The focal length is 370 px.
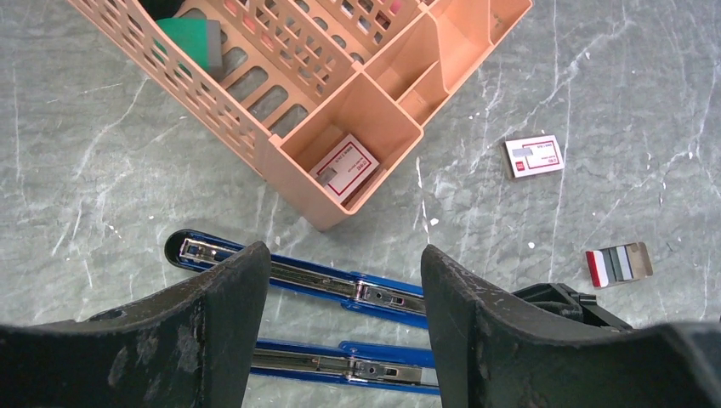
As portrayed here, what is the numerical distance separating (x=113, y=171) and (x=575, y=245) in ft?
1.44

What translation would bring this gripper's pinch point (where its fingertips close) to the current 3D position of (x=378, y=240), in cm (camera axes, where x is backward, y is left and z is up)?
(-17.7, -2.3, -1.3)

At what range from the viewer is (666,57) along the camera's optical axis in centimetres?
50.3

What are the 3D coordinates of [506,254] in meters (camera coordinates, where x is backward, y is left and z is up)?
(-0.363, -0.145, -0.048)

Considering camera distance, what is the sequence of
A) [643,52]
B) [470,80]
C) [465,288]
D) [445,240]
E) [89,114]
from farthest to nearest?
1. [643,52]
2. [470,80]
3. [445,240]
4. [89,114]
5. [465,288]

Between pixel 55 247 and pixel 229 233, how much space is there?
0.381ft

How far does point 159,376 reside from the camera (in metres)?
0.07

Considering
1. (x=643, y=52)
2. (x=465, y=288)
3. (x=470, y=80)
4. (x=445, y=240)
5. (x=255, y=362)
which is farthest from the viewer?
(x=643, y=52)

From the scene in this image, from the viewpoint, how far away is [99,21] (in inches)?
10.89

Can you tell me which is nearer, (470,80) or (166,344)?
(166,344)

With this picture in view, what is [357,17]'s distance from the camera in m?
0.33

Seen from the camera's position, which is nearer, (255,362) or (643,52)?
(255,362)

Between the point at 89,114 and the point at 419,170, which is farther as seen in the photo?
the point at 419,170

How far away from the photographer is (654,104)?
0.48 metres

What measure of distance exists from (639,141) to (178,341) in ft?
1.82

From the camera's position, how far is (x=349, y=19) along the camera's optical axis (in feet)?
1.12

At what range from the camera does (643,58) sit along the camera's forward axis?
48.8 cm

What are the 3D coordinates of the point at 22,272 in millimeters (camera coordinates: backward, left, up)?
(-246, 228, -45)

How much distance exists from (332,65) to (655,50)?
0.49 metres

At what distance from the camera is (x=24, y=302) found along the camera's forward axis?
0.24 m

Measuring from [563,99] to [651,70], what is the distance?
174 millimetres

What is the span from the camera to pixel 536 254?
1.227ft

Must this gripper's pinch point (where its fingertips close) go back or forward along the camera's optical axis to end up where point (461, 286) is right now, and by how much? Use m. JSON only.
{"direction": "back", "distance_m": 0.053}

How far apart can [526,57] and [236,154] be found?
0.34 meters

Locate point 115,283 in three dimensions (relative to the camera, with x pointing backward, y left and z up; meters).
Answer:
(-0.261, 0.175, -0.055)

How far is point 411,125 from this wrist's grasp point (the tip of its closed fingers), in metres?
0.14

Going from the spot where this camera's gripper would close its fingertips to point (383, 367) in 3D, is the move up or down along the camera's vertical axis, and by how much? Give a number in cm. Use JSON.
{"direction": "down", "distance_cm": 10.6}
